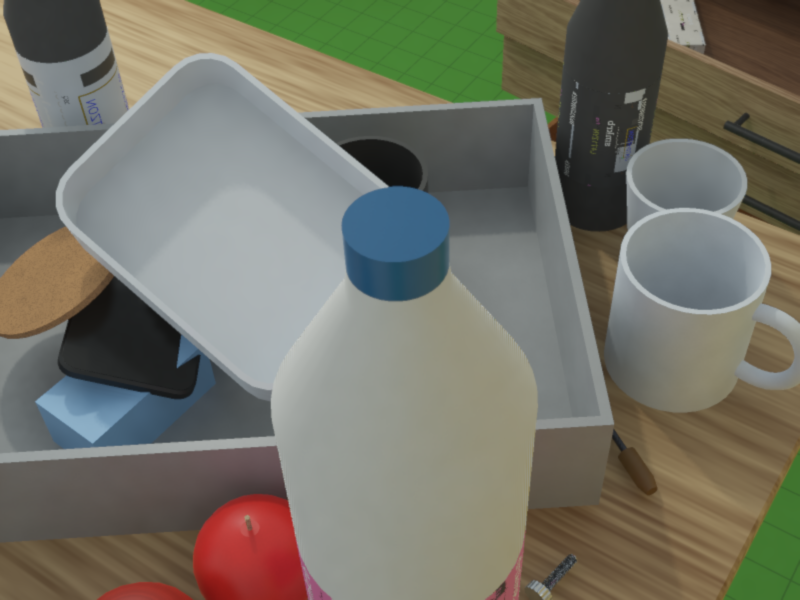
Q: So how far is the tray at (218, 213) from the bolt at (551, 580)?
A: 268 mm
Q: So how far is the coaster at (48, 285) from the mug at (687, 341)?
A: 360 mm
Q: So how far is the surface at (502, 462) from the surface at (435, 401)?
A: 35 mm
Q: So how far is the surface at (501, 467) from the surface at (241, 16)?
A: 1918 mm
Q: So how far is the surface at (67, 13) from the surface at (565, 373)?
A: 374 mm
